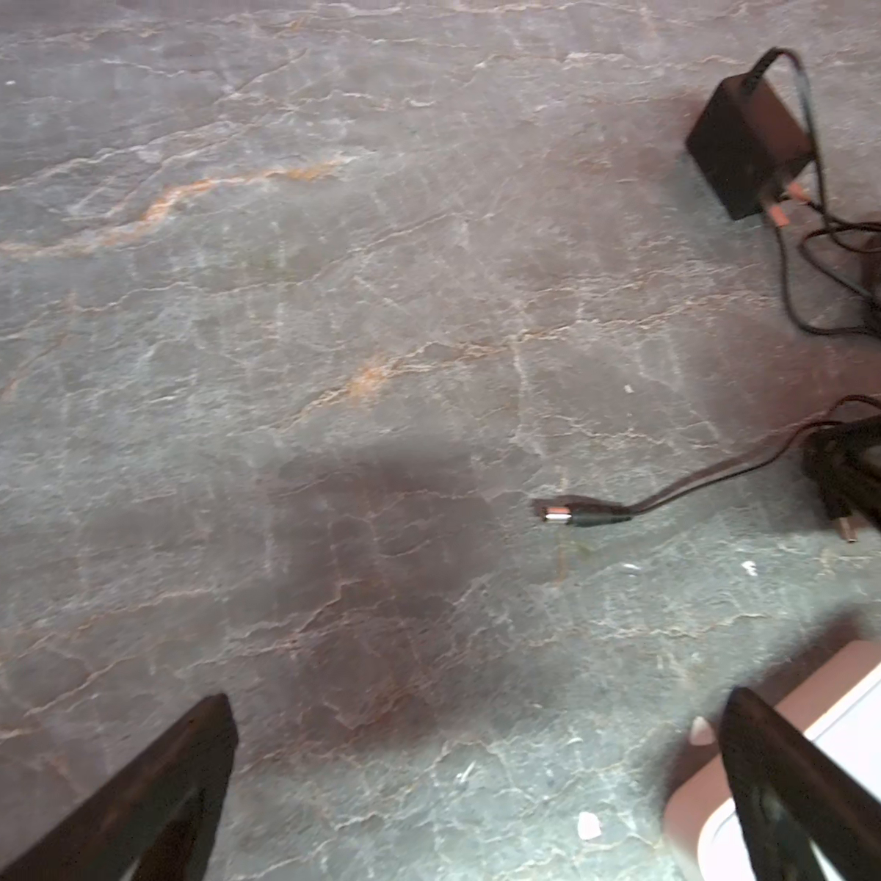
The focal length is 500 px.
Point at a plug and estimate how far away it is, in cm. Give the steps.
Position in the image: (749, 144)
Edges: (717, 87), (779, 200)
Size in pixels = sqrt((779 - 717)**2 + (200 - 87)**2) = 129 px
Actual size ~ 5.7 cm
Depth = focal length * actual size / size in pixels = 500 * 5.7 / 129 = 22.1 cm
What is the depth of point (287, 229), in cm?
21.3
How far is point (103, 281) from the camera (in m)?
0.195
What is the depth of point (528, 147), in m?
0.246
